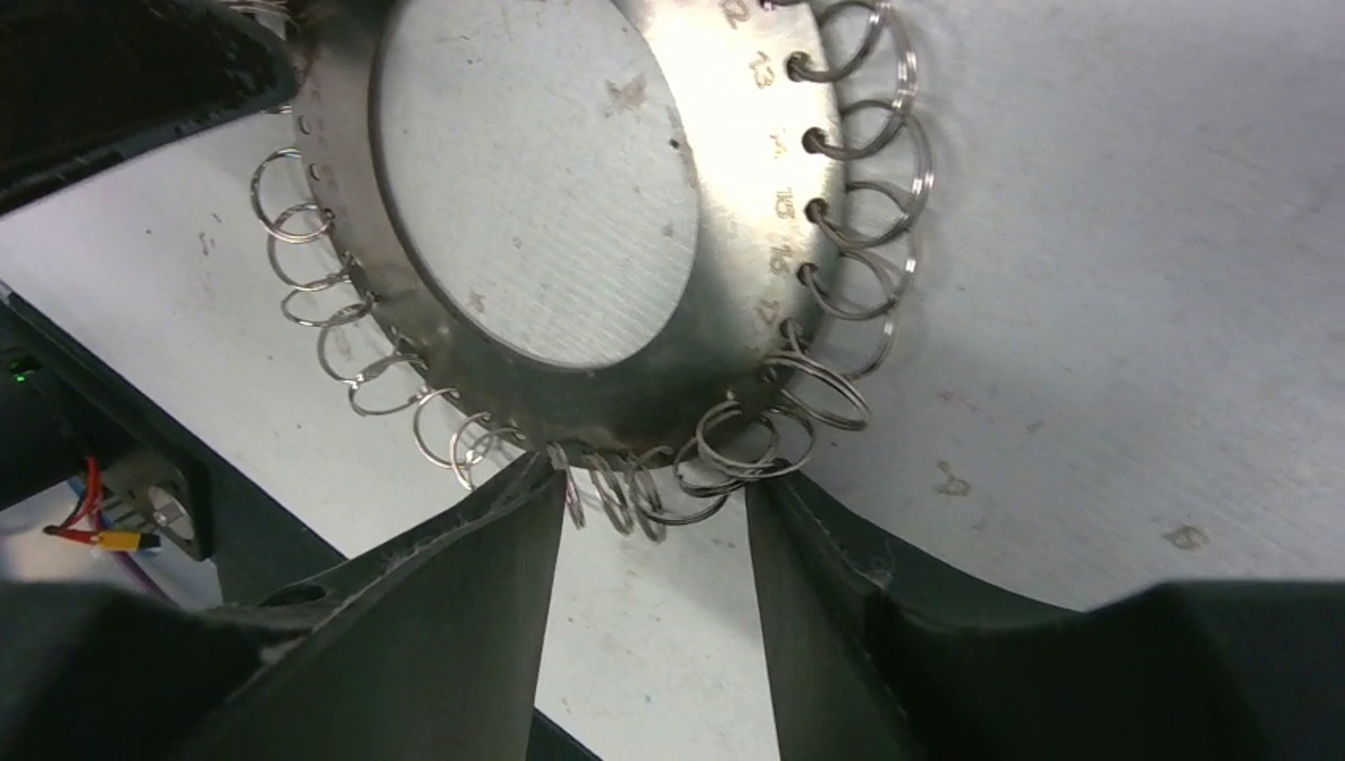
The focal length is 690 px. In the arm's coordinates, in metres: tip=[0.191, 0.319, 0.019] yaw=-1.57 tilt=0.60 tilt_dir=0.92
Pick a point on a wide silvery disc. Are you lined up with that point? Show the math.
Wide silvery disc: pixel (567, 178)
Spot straight below the gripper: (674, 440)
Error right in the picture: about -0.028 m
Error up in the picture: about 0.055 m
Picture right, in the arm's axes = (cos(yaw), sin(yaw)) = (cos(-1.57), sin(-1.57)) = (0.001, -1.000)
Picture up, in the arm's axes = (-sin(yaw), cos(yaw)) = (1.000, 0.001)
Move = error right * picture right + error up * picture up = -0.028 * (0.001, -1.000) + 0.055 * (1.000, 0.001) = (0.055, 0.028) m
Target = tip + move = (0.191, 0.319) + (0.055, 0.028) = (0.246, 0.347) m
Distance to move = sqrt(0.055^2 + 0.028^2) = 0.062 m
Lined up (within 0.02 m)? 0.062 >= 0.02, so no
